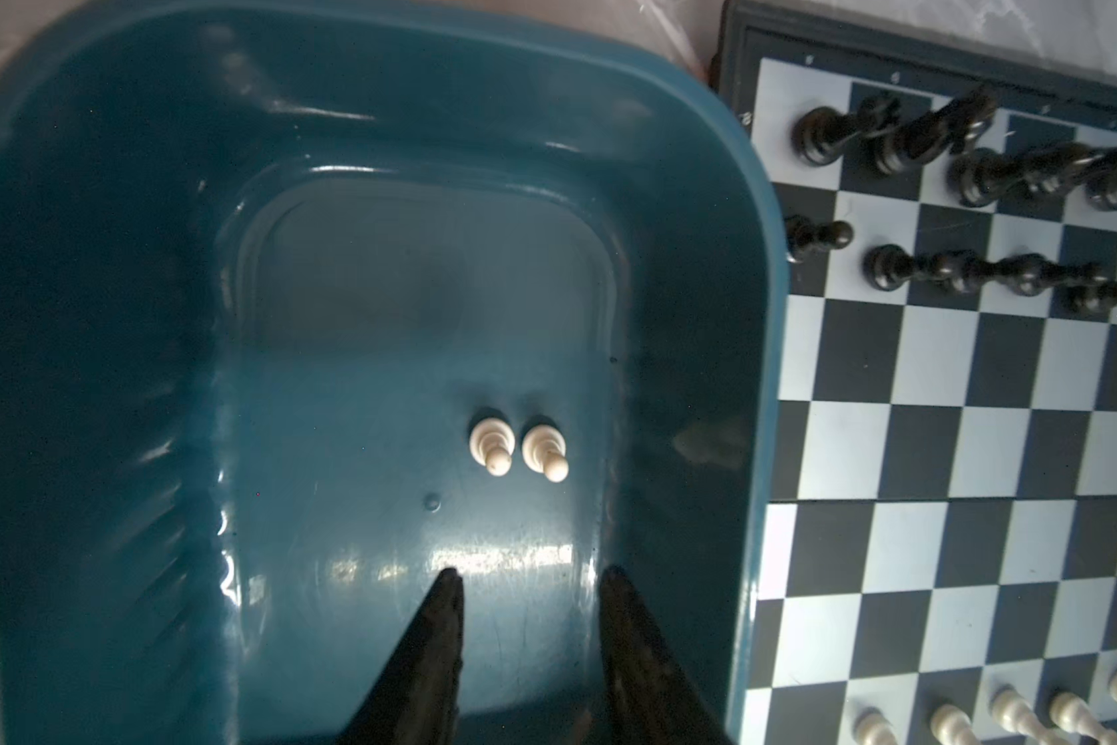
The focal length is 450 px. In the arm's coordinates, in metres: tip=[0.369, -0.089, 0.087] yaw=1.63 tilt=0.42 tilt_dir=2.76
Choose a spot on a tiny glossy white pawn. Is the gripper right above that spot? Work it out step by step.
Tiny glossy white pawn: at (542, 443)
Where the gripper would land: (492, 471)
Gap right in the image ≈ 0.017 m
Gap up in the image ≈ 0.011 m
Image right, in the arm's axes = (cos(yaw), sin(yaw)) = (cos(1.63), sin(1.63)) = (-0.059, 0.998)
Image up, in the arm's axes = (-sin(yaw), cos(yaw)) = (-0.998, -0.059)
Move = gap right · image right + gap up · image up = 0.017 · (-0.059, 0.998) + 0.011 · (-0.998, -0.059) = (-0.012, 0.016) m
New position = tip + move = (0.369, -0.089) + (-0.012, 0.016) = (0.357, -0.073) m
Length of the move = √((-0.012)² + 0.016²) = 0.02000 m
Lined up (within 0.02 m)? 0.02000 ≥ 0.02, so no
